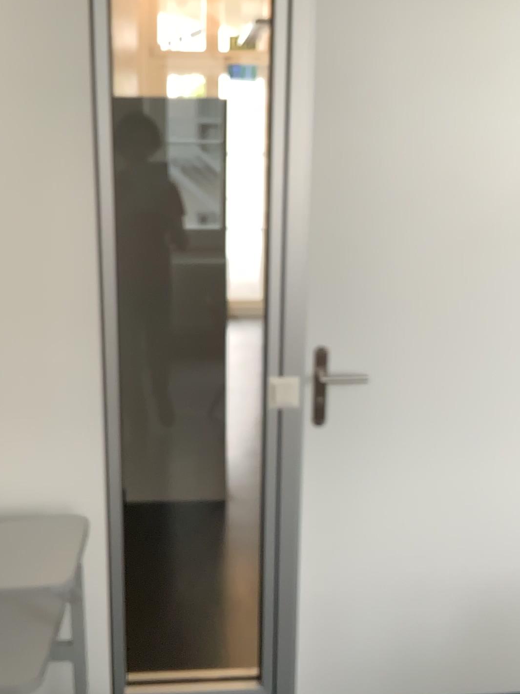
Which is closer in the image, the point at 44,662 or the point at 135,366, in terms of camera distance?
the point at 44,662

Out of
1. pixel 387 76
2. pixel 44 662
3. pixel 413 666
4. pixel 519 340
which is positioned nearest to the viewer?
pixel 44 662

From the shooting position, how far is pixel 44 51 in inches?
73.9

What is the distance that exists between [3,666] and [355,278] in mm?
1279

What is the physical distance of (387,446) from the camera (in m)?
2.26

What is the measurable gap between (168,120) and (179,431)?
1438 millimetres

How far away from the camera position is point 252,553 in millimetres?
3330

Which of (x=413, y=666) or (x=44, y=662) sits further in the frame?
(x=413, y=666)

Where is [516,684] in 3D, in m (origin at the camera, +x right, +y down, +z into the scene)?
(0.80, 1.05, 2.49)

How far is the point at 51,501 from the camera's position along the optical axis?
83.9 inches

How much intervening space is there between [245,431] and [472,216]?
90.7 inches

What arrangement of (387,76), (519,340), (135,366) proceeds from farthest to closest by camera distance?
(135,366), (519,340), (387,76)

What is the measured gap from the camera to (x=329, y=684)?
95.0 inches

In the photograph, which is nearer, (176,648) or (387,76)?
(387,76)

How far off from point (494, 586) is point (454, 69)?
1.48 metres

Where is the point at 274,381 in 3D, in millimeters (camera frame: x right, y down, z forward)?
(39, 91, 2144)

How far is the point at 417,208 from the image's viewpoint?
2.11 m

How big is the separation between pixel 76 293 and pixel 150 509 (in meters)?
1.96

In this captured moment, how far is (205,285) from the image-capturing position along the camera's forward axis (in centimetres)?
365

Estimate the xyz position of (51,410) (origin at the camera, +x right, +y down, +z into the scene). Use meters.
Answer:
(-0.55, 0.17, 2.08)

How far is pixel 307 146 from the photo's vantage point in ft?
6.59

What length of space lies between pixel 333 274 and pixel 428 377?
0.40 metres

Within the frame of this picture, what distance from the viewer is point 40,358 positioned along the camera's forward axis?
2.05m
